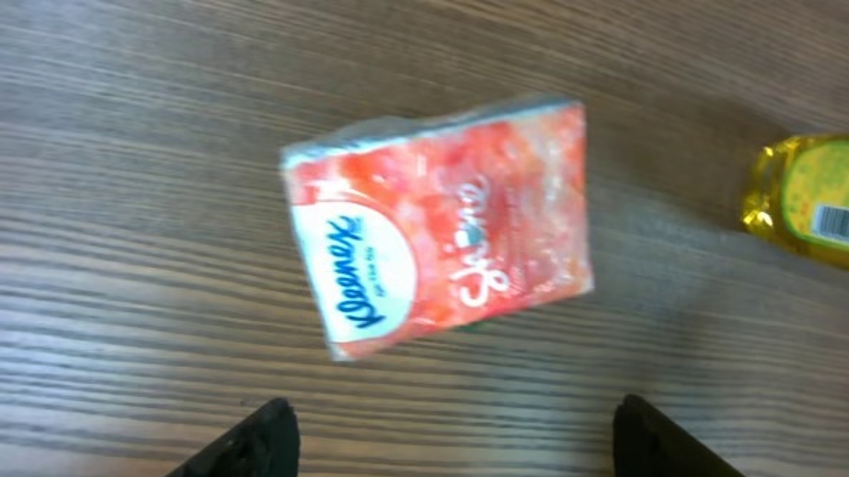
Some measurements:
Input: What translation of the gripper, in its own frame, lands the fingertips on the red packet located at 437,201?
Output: left by 0.4 centimeters / up by 3.7 centimeters / forward by 3.2 centimeters
